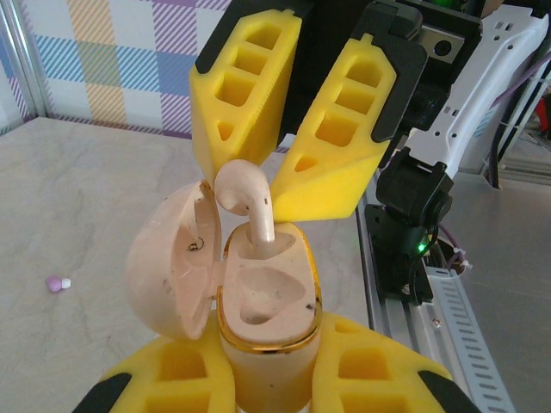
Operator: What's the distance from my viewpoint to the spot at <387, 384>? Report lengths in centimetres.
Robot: Estimated at 6.2 centimetres.
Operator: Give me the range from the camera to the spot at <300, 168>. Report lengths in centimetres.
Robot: Depth: 9.6 centimetres.
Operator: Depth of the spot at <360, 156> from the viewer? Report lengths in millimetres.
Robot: Roughly 95 millimetres.
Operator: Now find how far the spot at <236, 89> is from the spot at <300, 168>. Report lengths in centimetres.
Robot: Approximately 3.4 centimetres.
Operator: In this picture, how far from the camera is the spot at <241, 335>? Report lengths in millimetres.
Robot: I'd estimate 66 millimetres.
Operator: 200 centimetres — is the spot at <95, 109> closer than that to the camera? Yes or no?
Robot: yes
